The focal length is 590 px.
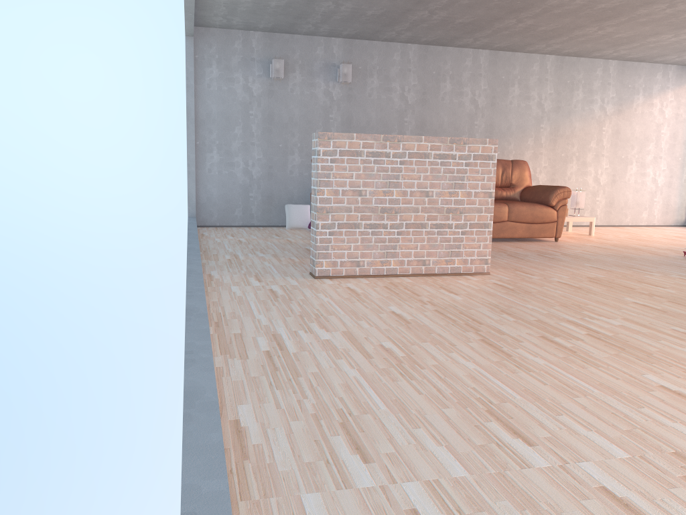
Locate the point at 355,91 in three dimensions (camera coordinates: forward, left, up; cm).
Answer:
(790, -16, 220)

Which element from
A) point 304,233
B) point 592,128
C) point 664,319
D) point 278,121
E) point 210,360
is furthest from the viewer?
point 592,128

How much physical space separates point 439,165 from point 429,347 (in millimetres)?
2054

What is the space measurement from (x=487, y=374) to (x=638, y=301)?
199 centimetres

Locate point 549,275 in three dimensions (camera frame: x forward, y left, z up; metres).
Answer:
(4.76, -1.65, -0.14)

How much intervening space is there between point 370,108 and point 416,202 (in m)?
3.87

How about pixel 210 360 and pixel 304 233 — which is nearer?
pixel 210 360

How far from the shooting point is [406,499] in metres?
1.49

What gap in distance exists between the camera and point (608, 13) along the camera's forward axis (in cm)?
623

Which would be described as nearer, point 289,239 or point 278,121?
point 289,239

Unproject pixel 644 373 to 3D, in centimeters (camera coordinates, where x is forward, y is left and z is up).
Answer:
(248, -126, -48)

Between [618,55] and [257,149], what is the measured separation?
5290 mm

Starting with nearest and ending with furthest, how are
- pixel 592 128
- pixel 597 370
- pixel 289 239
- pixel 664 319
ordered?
pixel 597 370 < pixel 664 319 < pixel 289 239 < pixel 592 128

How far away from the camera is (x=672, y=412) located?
207cm

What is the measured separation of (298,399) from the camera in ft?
6.91

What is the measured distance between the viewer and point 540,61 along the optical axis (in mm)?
8496

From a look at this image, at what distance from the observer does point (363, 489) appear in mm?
1533

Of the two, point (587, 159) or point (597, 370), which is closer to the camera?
point (597, 370)

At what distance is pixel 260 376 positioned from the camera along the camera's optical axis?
91.6 inches

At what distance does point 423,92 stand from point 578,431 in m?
6.84

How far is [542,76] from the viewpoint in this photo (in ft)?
28.0

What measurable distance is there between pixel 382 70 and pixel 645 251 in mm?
3976

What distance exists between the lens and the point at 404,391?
221 centimetres
